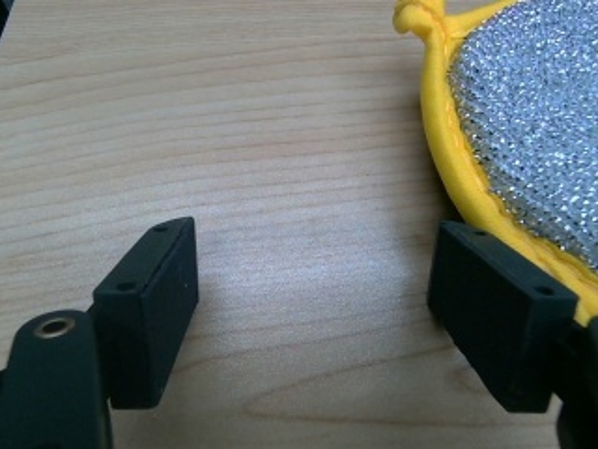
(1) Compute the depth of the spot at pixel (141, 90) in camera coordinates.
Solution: Close to 14.5 centimetres.
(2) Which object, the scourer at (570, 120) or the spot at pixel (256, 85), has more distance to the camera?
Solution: The spot at pixel (256, 85), it's more distant.
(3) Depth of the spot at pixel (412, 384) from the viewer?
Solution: 10.1 centimetres from the camera.
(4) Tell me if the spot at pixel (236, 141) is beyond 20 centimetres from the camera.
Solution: no
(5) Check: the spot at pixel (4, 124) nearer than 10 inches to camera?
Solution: yes
